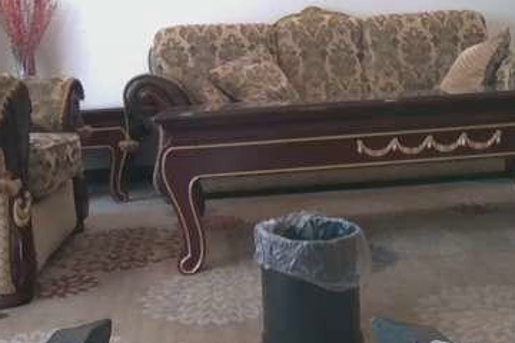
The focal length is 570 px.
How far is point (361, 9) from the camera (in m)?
3.66
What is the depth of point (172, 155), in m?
1.71
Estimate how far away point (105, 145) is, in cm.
292.7
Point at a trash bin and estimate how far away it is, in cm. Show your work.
Pixel: (312, 256)
Endpoints: (262, 287), (359, 287)
Size in pixels = 359 - 262 = 97 px
Real size ~ 20.2 cm
Depth = focal length * real size / size in pixels = 570 * 20.2 / 97 = 118.7 cm
